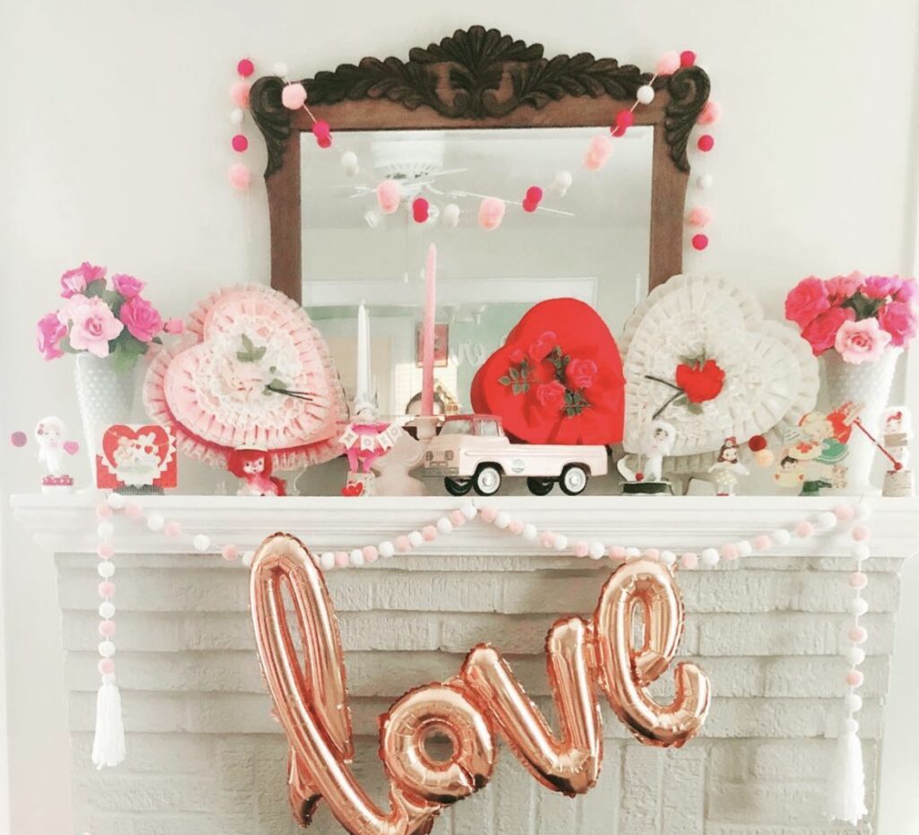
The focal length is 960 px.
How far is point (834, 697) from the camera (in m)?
1.60
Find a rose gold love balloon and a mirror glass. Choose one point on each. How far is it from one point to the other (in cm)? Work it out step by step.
Rose gold love balloon: pixel (468, 699), depth ≈ 148.1 cm
Mirror glass: pixel (468, 254), depth ≈ 171.5 cm
Gap across the image ≈ 72.6 cm
Depth gap = 171.5 - 148.1 = 23.4 cm
Distance = √(gap across the image² + depth gap²) = √(72.6² + 23.4²) = 76.3 cm
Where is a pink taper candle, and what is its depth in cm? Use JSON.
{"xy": [428, 334], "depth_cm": 162.6}
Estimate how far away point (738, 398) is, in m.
1.63
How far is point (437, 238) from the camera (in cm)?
171.8
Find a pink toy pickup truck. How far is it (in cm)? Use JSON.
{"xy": [503, 458], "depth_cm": 155.4}
